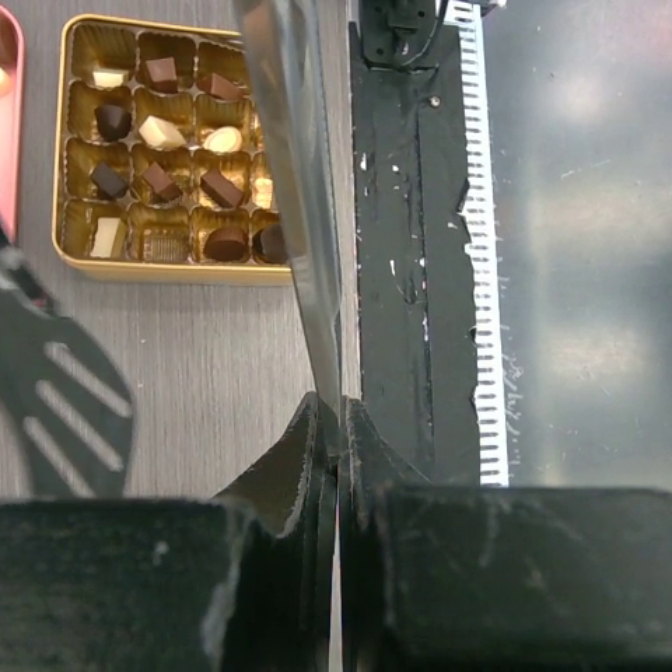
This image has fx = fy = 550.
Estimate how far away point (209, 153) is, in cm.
41.7
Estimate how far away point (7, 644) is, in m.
0.029
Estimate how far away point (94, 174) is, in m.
0.400
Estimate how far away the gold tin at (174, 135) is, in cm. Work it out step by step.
True size ≈ 18.7 cm
Opposite edges: (170, 282), (178, 27)
Apparent size = √((178 - 170)² + (282 - 27)²) = 255 px
Distance from the camera = focal length · true size / apparent size = 550 · 18.7 / 255 = 40.3 cm
